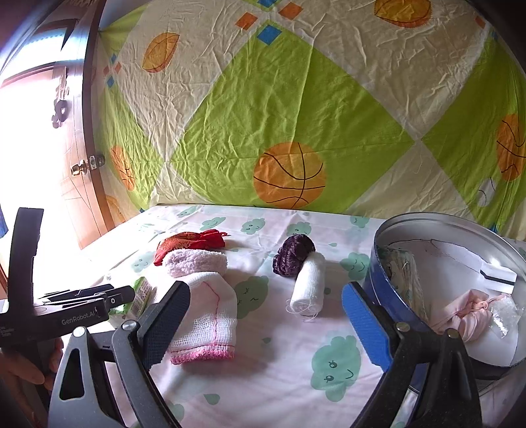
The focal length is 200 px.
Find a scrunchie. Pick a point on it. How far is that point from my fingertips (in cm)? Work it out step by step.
Where the fingertips would meet: pixel (267, 282), depth ≈ 12.9 cm
Scrunchie: pixel (289, 259), depth ≈ 23.1 cm
Ahead = object depth − fingertip depth = 23.1 − 12.9 = 10.2 cm
Right of the fingertips ≈ 2.7 cm
Down from the fingertips ≈ 0.1 cm
Straight-line distance = √(ahead² + right² + down²) = √(10.2² + 2.7² + 0.1²) = 10.6 cm
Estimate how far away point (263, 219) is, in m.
0.423
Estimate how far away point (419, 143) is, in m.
0.263
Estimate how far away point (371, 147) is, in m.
0.300
